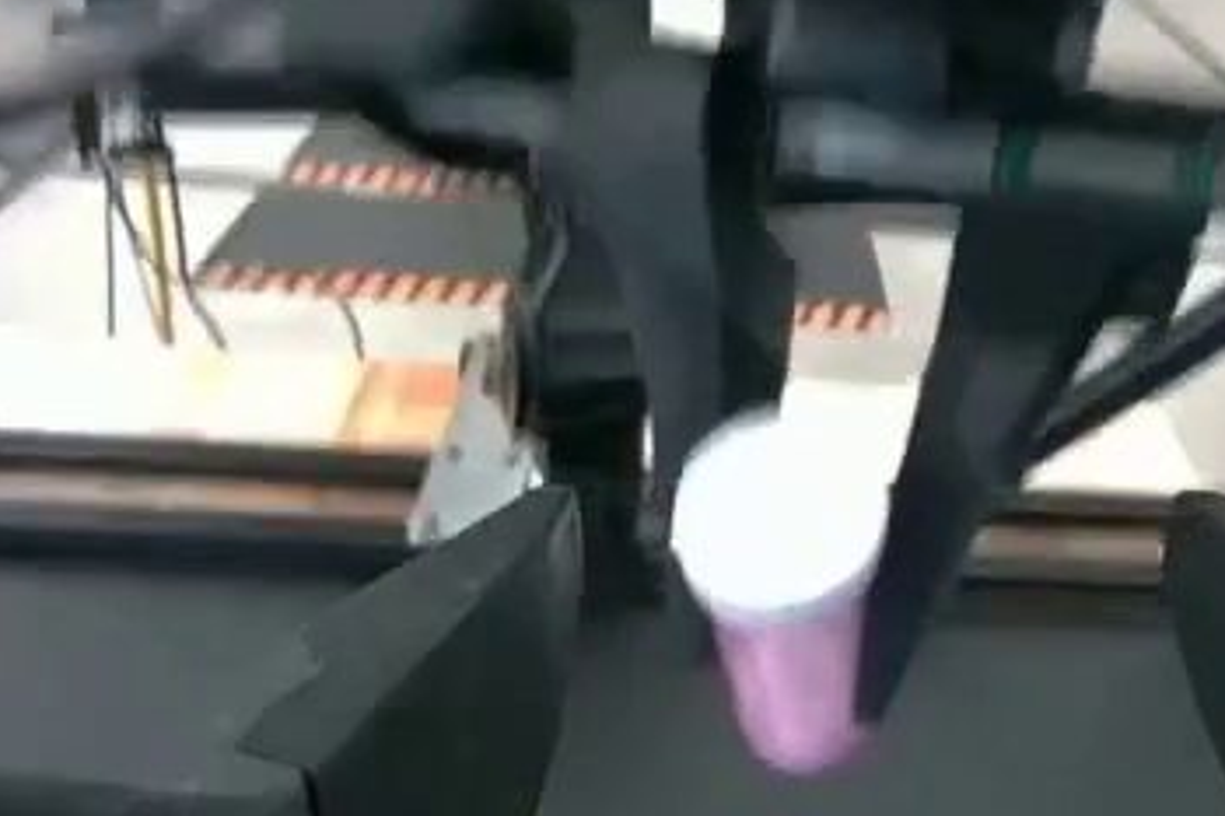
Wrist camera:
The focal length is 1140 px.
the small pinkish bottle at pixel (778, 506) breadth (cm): 2.2
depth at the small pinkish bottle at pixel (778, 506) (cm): 14.2
